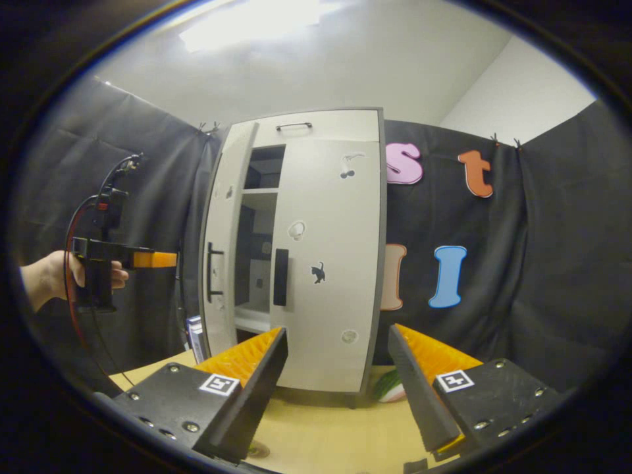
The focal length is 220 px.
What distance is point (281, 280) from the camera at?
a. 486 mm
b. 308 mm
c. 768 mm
a.
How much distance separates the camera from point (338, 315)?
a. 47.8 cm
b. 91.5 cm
a.
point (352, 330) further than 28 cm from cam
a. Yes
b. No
a.
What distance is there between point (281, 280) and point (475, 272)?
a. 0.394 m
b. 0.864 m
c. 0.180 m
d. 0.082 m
b.
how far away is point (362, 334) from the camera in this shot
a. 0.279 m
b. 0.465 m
b.
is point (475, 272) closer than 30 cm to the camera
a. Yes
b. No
b.
